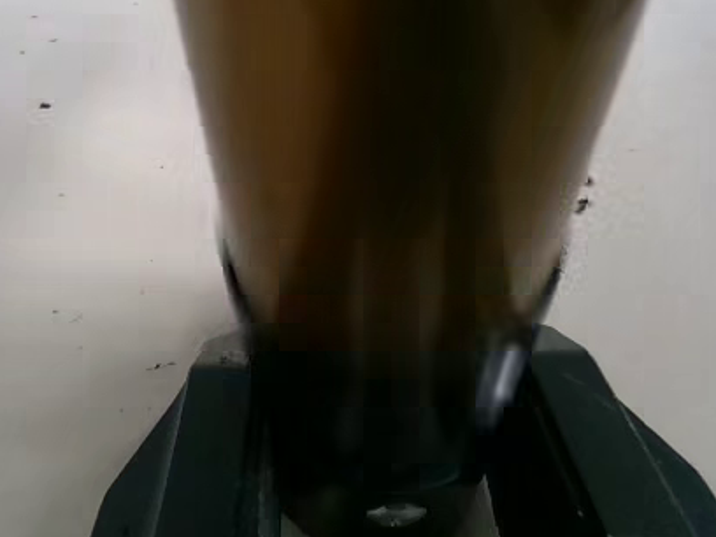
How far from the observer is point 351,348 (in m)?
0.061

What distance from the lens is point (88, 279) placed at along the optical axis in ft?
0.357

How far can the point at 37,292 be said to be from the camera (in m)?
0.107

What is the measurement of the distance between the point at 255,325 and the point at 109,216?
0.204 ft

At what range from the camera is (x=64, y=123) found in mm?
132

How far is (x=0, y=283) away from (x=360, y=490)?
0.231 ft

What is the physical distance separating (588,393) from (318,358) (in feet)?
0.093

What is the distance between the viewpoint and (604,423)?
0.068 meters

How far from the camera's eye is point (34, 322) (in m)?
0.103

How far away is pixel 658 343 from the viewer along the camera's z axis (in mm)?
112

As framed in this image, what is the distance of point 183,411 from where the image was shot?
0.067 m

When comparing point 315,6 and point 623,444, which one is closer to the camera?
point 315,6

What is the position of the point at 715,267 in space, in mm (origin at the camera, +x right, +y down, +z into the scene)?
(61, 0, 122)

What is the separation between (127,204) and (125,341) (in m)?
0.029

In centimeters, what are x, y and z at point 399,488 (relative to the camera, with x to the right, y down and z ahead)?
(0.4, 2.4, 7.4)

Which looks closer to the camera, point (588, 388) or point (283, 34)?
point (283, 34)

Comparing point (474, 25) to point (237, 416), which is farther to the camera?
point (237, 416)

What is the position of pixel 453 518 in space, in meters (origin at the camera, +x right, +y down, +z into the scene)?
(0.011, 0.030, 0.082)

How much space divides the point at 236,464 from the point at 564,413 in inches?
1.26

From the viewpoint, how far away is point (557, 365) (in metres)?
0.074
